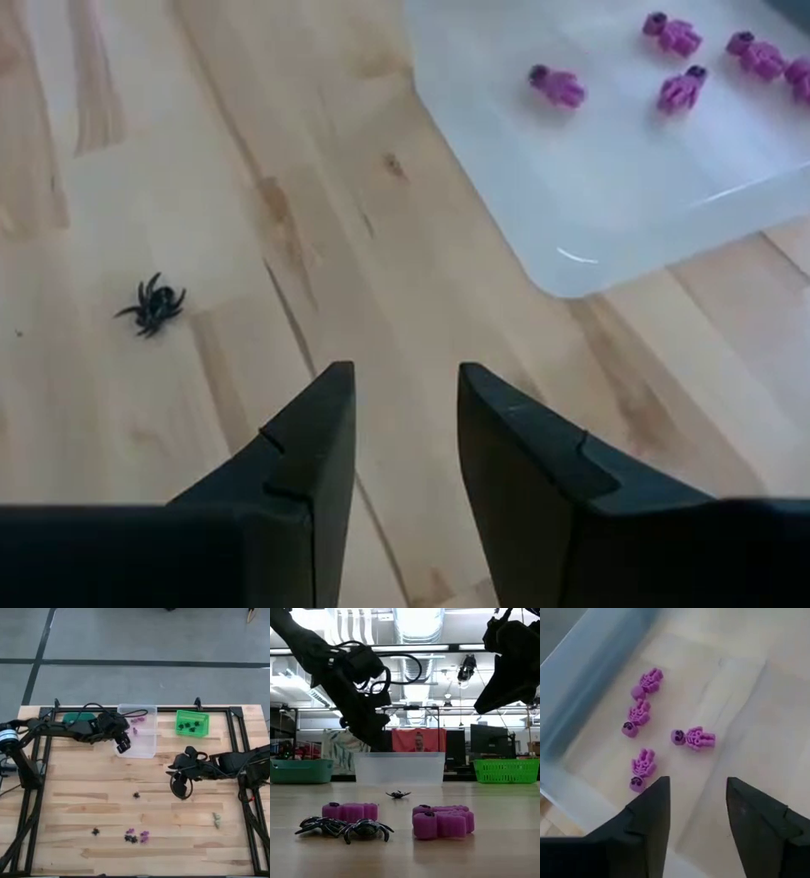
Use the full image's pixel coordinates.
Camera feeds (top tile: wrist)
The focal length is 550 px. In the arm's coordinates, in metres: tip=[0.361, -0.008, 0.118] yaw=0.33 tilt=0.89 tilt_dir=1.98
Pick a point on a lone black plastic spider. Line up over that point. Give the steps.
Lone black plastic spider: pixel (149, 305)
Where the gripper would land: (417, 507)
Offset right in the picture: about -0.124 m
Offset up in the picture: about 0.093 m
Picture right, in the arm's axes = (cos(yaw), sin(yaw)) = (cos(0.33), sin(0.33)) = (0.946, 0.324)
Picture up, in the arm's axes = (-sin(yaw), cos(yaw)) = (-0.324, 0.946)
Move = offset right * picture right + offset up * picture up = -0.124 * (0.946, 0.324) + 0.093 * (-0.324, 0.946) = (-0.147, 0.048) m
New position = tip + move = (0.361, -0.008) + (-0.147, 0.048) = (0.214, 0.040) m
Length of the move = sqrt((-0.147)^2 + 0.048^2) = 0.155 m
Lined up before moving (within 0.02 m)? 0.155 >= 0.02, so no
